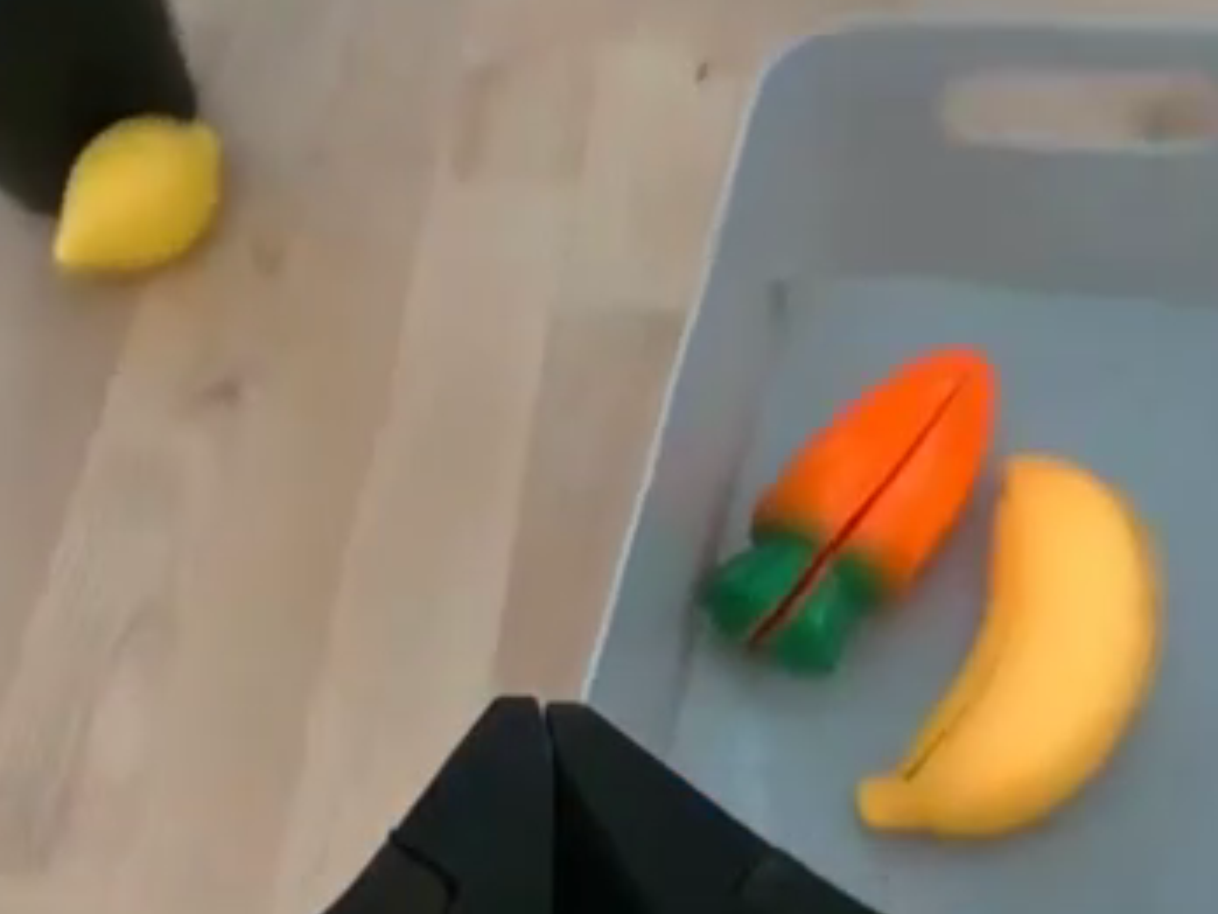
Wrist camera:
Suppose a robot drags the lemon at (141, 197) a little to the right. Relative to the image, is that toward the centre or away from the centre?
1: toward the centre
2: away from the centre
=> 1
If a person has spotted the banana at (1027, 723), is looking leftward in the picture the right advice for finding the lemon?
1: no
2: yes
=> 2
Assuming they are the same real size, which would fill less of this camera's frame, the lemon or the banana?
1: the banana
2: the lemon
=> 2
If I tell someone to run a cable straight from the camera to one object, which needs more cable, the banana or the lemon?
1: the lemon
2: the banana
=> 1
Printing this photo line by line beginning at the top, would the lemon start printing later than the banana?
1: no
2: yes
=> 1
